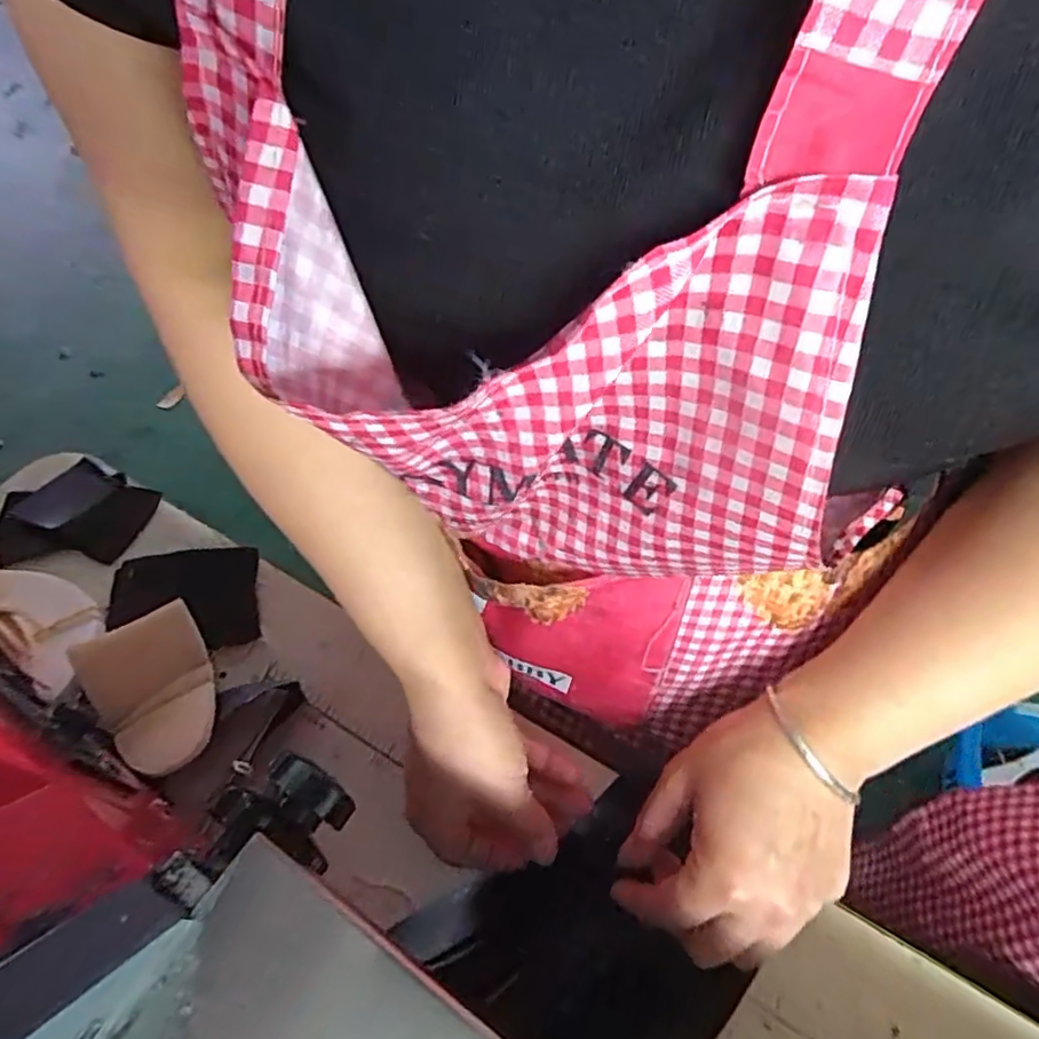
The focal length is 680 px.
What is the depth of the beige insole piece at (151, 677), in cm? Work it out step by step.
Endpoints: (121, 626), (185, 765)
Physical size ≈ 9.8 cm
Size in the image = √((185 - 121)² + (765 - 626)²) = 153 px
Distance = focal length · physical size / size in the image = 680 · 9.8 / 153 = 43.6 cm
